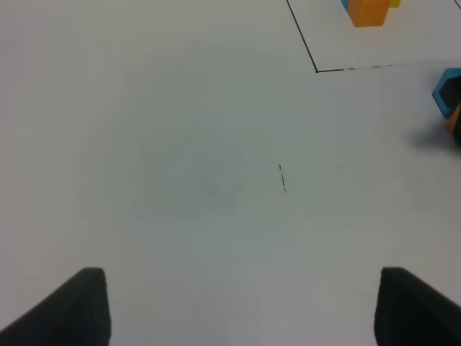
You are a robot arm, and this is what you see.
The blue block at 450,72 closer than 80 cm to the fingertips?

Yep

